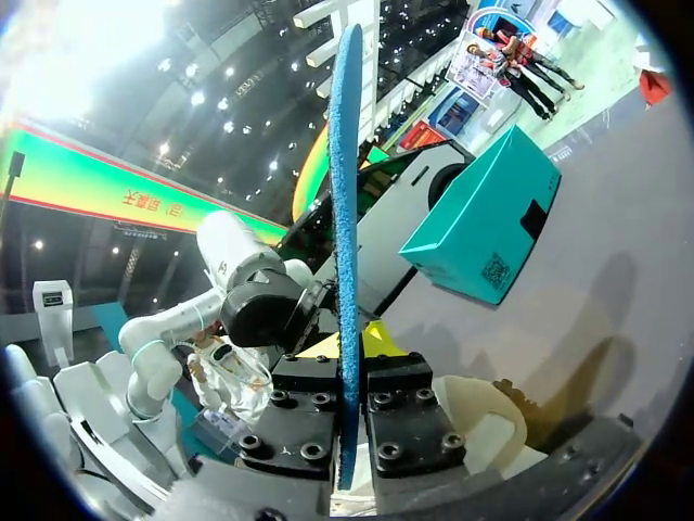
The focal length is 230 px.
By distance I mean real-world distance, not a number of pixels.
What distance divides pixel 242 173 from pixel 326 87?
3.628 metres

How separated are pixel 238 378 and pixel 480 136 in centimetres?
659.4

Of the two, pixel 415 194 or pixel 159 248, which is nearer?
pixel 415 194

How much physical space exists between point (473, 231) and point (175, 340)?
702mm

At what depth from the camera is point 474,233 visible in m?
0.295

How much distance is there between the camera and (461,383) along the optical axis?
0.113 meters

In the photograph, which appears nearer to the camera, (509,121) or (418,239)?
(418,239)

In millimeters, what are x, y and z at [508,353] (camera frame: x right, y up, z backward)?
(184, -122, -205)

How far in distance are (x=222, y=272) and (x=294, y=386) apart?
248 mm

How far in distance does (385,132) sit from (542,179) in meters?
7.463

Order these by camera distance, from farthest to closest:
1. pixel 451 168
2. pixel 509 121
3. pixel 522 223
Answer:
pixel 509 121 > pixel 451 168 > pixel 522 223

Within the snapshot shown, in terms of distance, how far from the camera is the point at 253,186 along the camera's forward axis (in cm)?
648.5

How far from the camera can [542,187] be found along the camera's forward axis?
29.2 centimetres

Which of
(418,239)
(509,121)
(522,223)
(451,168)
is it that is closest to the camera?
(522,223)

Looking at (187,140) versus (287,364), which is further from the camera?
(187,140)

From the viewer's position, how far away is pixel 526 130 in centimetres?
270.2

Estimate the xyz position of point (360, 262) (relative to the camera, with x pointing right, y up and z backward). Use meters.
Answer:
(0.094, -0.136, -2.598)

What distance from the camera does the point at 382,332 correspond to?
0.195 m

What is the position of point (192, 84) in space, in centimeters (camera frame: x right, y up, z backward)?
(-359.9, 373.8, -319.3)

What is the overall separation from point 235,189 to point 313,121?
321.7 cm

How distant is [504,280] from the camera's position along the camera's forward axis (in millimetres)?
290

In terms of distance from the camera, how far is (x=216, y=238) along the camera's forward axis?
0.304 meters

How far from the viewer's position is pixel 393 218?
260.2cm
